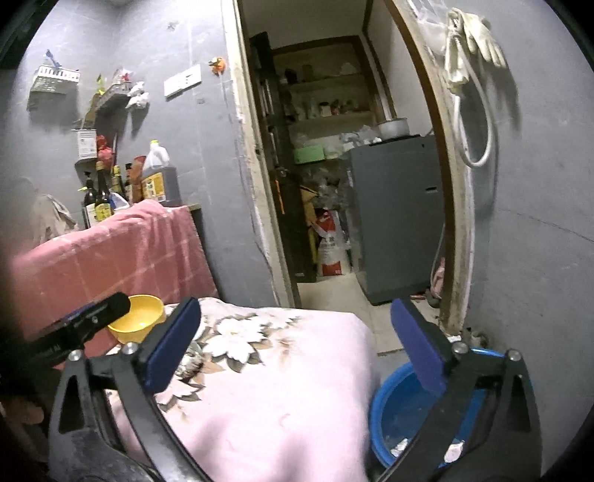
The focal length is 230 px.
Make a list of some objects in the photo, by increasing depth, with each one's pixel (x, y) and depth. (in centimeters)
- yellow bowl: [146, 311], 42.4 cm
- large plastic jug: [160, 183], 61.2 cm
- dark glass bottle: [103, 209], 61.3 cm
- white glove: [138, 89], 65.8 cm
- white glove: [140, 101], 66.9 cm
- dark glass bottle: [117, 185], 71.9 cm
- dark glass bottle: [128, 191], 72.6 cm
- gray refrigerator: [394, 210], 103.2 cm
- metal pot: [397, 128], 105.9 cm
- red and white sack: [333, 260], 167.6 cm
- green box: [306, 155], 178.9 cm

